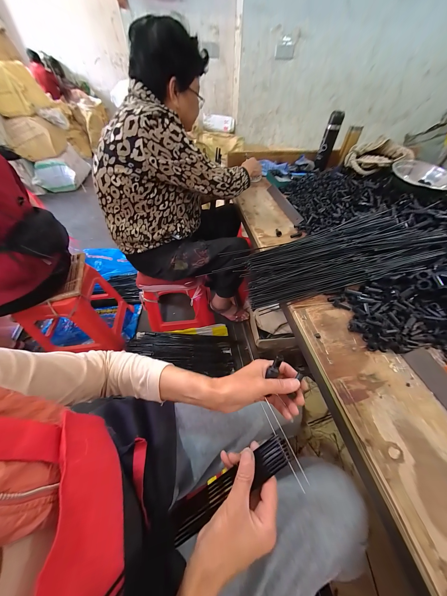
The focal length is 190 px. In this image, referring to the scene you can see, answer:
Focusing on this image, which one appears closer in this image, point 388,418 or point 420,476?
point 420,476

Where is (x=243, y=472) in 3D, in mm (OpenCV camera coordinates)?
(25, 222, 244)

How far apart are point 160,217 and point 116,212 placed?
0.493 ft

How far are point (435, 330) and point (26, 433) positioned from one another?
67.0cm

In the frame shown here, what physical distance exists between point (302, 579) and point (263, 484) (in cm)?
16.0

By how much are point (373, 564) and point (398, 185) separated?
4.364ft

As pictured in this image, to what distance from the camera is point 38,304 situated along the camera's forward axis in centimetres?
78.4

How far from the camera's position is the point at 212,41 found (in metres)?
1.749

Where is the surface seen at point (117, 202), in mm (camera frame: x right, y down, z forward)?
(-362, -327, 656)

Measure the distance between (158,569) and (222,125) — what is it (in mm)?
2856

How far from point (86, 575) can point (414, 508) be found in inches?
14.84

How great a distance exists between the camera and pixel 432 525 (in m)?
0.243

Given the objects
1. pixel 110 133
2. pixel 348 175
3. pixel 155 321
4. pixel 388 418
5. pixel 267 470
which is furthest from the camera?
pixel 155 321

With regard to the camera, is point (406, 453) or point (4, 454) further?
point (406, 453)

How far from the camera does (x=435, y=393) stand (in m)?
0.346

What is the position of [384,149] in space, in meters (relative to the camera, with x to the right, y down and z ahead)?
(0.691, -0.634, 0.823)

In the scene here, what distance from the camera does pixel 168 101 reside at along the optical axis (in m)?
0.601

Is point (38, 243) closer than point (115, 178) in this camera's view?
No

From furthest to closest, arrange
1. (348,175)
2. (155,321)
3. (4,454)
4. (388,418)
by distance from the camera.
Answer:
(155,321)
(348,175)
(388,418)
(4,454)

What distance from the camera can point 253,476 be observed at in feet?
0.799

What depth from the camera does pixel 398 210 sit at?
26.03 inches

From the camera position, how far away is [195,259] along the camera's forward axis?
748 mm

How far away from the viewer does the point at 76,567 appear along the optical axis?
0.487 feet
